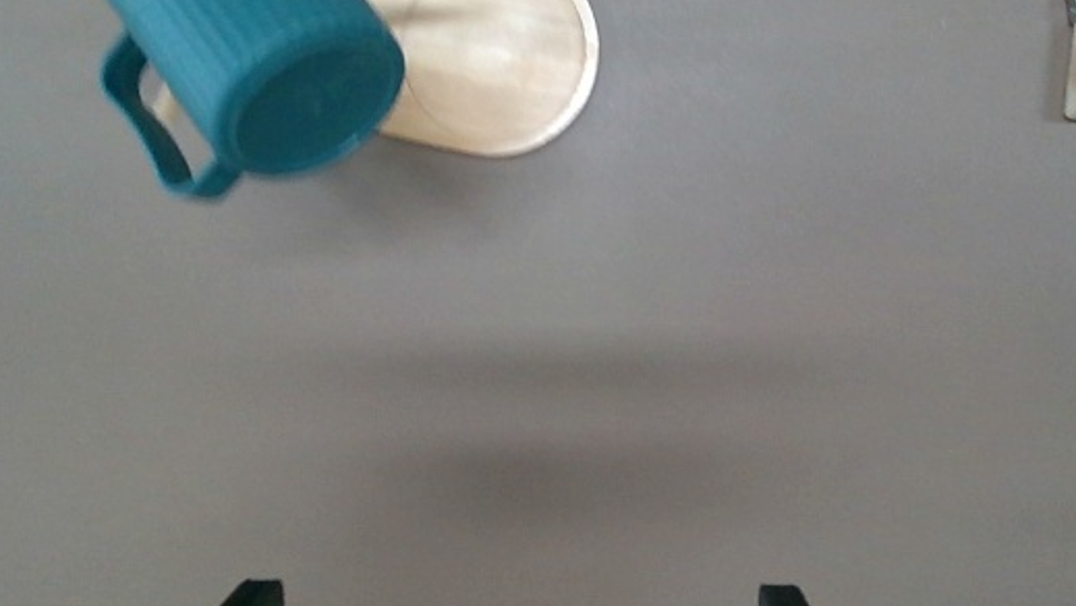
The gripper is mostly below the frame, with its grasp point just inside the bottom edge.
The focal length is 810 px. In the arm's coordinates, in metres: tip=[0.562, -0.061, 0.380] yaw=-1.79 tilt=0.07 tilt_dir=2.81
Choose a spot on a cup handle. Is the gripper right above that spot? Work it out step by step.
Cup handle: at (123, 67)
Where the gripper would land: (564, 296)
Gap right in the image ≈ -0.179 m
Gap up in the image ≈ 0.133 m
Image right, in the arm's axes = (cos(yaw), sin(yaw)) = (cos(-1.79), sin(-1.79)) = (-0.217, -0.976)
Image up, in the arm's axes = (-sin(yaw), cos(yaw)) = (0.976, -0.217)
Move = gap right * image right + gap up * image up = -0.179 * (-0.217, -0.976) + 0.133 * (0.976, -0.217) = (0.169, 0.146) m
Target = tip + move = (0.562, -0.061) + (0.169, 0.146) = (0.731, 0.085) m
Distance to move = sqrt(0.169^2 + 0.146^2) = 0.223 m
Lined up (within 0.02 m)? 0.223 >= 0.02, so no
